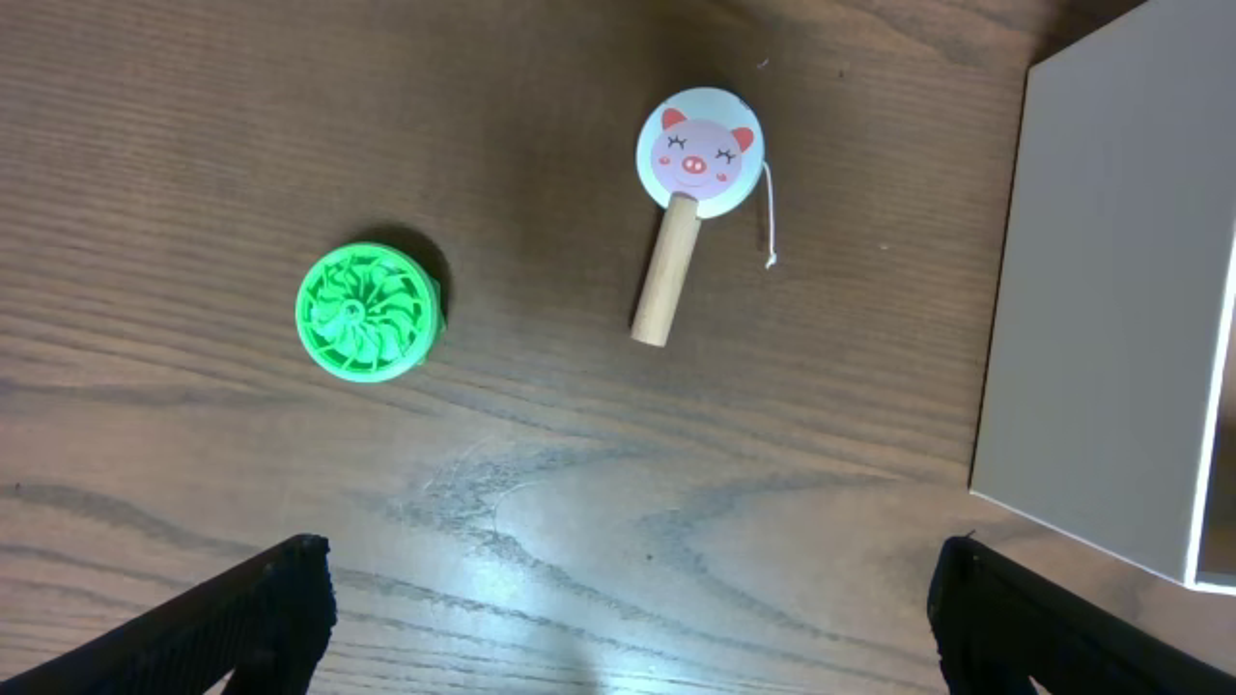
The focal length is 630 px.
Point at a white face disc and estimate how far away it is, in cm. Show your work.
Location: (702, 136)
Opposite edges: (642, 132), (762, 169)
Span in the image = √((762 − 642)² + (169 − 132)²) = 126 px
Real span ≈ 4.9 cm
Distance from the camera = focal length × real span ÷ span in the image = 630 × 4.9 ÷ 126 = 24.5 cm
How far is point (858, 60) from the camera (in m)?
0.263
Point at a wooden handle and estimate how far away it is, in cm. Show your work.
Location: (680, 222)
Opposite edges: (646, 343), (688, 197)
Span in the image = √((688 − 646)² + (343 − 197)²) = 152 px
Real span ≈ 5.9 cm
Distance from the camera = focal length × real span ÷ span in the image = 630 × 5.9 ÷ 152 = 24.5 cm
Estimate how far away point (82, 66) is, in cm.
24.4
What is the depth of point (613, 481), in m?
0.264
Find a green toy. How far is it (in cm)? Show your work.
Location: (371, 321)
Opposite edges: (315, 265), (420, 362)
Span in the image = √((420 − 315)² + (362 − 265)²) = 143 px
Real span ≈ 5.2 cm
Distance from the camera = focal length × real span ÷ span in the image = 630 × 5.2 ÷ 143 = 22.9 cm
